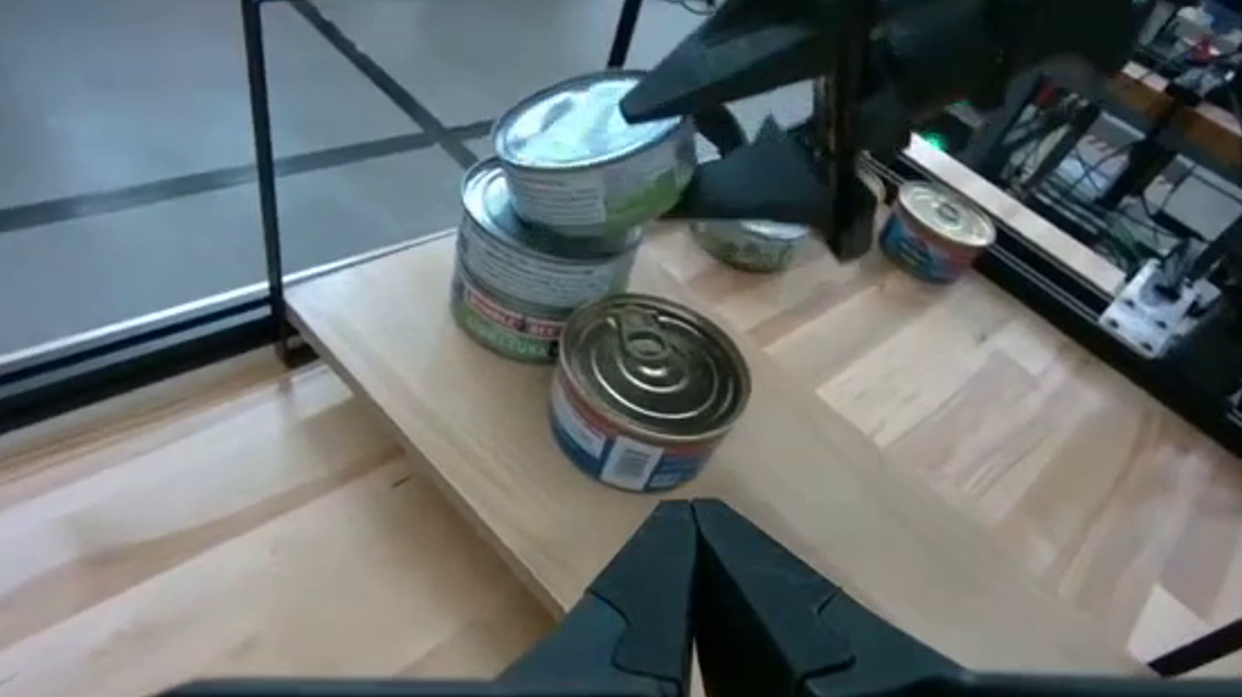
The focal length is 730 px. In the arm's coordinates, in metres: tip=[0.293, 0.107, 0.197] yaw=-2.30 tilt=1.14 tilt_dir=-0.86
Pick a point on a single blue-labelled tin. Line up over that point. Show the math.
Single blue-labelled tin: at (649, 399)
Going straight down, the gripper lands: below the image
Offset right in the image ≈ 0.029 m
Offset up in the image ≈ 0.149 m
Image right, in the arm's axes = (cos(yaw), sin(yaw)) = (cos(-2.30), sin(-2.30)) = (-0.666, -0.746)
Image up, in the arm's axes = (-sin(yaw), cos(yaw)) = (0.746, -0.666)
Move = offset right × image right + offset up × image up = 0.029 × (-0.666, -0.746) + 0.149 × (0.746, -0.666) = (0.092, -0.121) m
Goal = tip + move = (0.293, 0.107) + (0.092, -0.121) = (0.385, -0.014) m
Distance to move = √(0.092² + (-0.121)²) = 0.152 m
Lined up before moving (within 0.02 m)? 0.152 ≥ 0.02, so no
